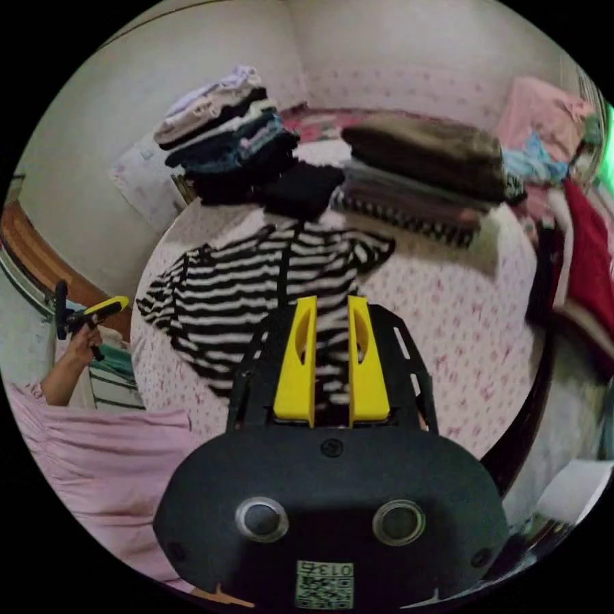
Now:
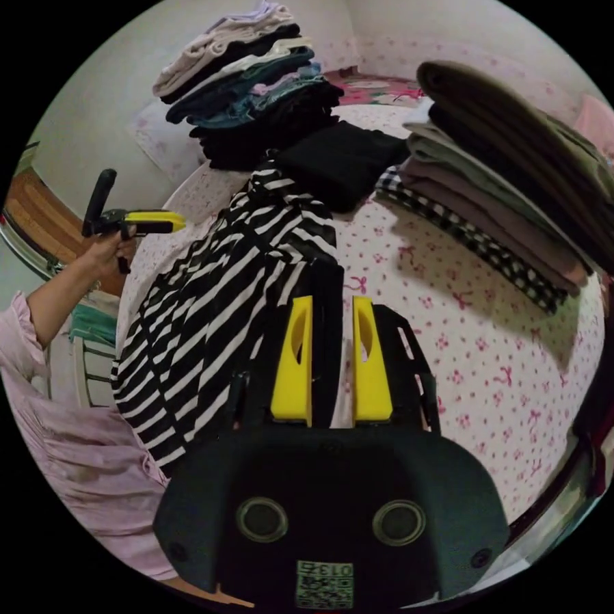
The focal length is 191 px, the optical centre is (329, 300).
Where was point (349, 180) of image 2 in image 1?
[312, 200]
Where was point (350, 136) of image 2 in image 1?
[308, 172]
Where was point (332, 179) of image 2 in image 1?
[302, 200]
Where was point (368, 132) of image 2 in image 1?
[321, 168]
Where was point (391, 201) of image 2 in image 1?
[340, 208]
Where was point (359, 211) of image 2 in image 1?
[321, 218]
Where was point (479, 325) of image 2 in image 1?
[408, 263]
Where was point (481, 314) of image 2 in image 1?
[408, 257]
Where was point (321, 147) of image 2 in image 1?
[291, 181]
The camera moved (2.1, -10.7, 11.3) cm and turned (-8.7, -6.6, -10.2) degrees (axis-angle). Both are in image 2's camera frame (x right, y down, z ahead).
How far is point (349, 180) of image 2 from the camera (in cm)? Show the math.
Same point in image 1: (312, 200)
Lens distortion: too large to triangulate
Depth by eye ≈ 21.7 cm
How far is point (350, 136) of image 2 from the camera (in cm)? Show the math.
Same point in image 1: (308, 172)
Lens distortion: too large to triangulate
Depth by eye ≈ 26.5 cm
